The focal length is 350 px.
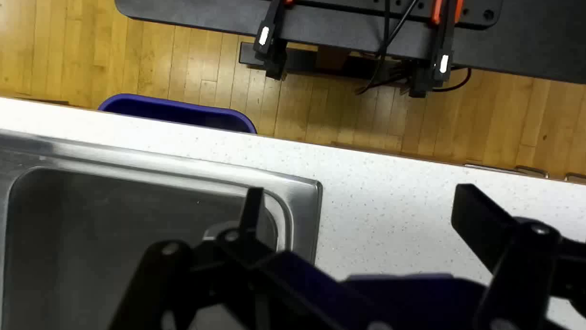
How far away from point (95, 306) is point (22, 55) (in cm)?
134.2

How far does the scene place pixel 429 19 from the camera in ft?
1.314

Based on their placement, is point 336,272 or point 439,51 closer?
point 439,51

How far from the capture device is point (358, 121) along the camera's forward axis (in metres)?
1.413

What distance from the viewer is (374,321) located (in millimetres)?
71

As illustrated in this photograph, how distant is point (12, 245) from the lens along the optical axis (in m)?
0.478

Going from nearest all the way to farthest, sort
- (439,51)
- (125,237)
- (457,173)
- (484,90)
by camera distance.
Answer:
(439,51)
(457,173)
(125,237)
(484,90)

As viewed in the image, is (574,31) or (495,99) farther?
(495,99)

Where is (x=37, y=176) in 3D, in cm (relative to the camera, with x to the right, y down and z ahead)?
(-34.4, 1.5, 47.2)

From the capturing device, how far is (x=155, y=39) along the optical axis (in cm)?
140.1

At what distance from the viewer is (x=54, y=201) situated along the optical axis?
1.715ft

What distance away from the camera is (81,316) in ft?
1.962

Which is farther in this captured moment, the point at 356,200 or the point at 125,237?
the point at 125,237

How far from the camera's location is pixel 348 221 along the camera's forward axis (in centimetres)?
43.5

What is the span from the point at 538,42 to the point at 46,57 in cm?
168.5

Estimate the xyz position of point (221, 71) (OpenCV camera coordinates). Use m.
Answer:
(-0.288, -0.377, 1.407)

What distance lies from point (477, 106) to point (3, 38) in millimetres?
1949

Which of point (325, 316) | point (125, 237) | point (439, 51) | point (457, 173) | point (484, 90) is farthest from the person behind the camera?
point (484, 90)

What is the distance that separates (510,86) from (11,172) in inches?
61.63

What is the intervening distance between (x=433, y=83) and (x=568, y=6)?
17.0 cm

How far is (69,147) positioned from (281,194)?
0.274m

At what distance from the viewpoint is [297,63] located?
1219mm

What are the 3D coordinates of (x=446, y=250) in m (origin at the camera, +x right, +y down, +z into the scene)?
(0.189, 0.105, 0.432)
